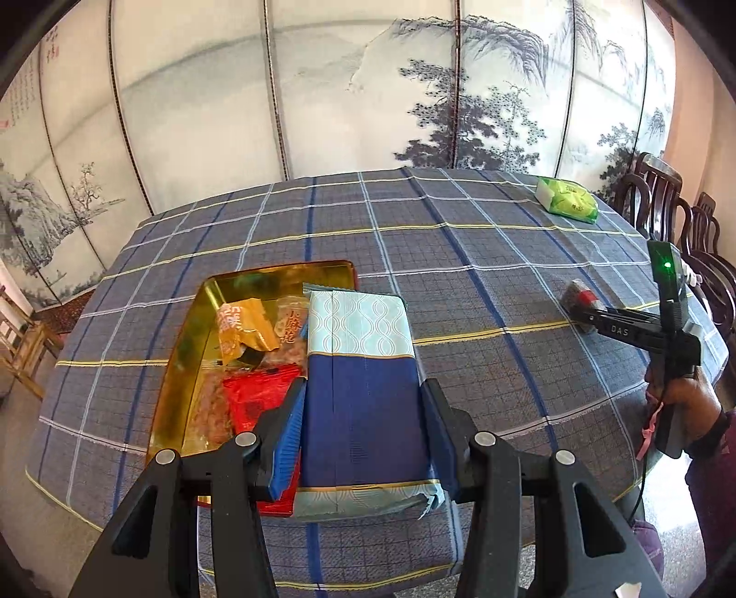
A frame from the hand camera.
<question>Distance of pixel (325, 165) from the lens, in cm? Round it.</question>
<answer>74</answer>
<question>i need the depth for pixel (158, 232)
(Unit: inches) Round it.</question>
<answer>20</answer>
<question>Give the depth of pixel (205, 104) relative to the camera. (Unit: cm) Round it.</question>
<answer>52</answer>
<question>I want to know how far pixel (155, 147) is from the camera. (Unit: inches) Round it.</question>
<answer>22</answer>
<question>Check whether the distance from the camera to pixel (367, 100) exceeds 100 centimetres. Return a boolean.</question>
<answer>false</answer>
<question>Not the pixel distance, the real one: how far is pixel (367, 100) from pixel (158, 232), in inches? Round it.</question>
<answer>25</answer>
